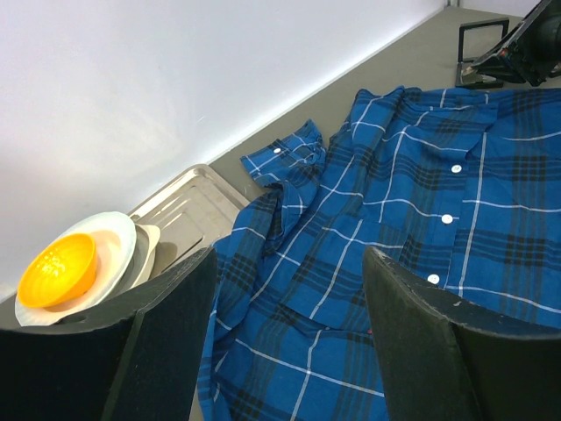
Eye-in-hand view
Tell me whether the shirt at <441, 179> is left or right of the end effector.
right

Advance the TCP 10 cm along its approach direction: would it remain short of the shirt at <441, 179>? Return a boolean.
true

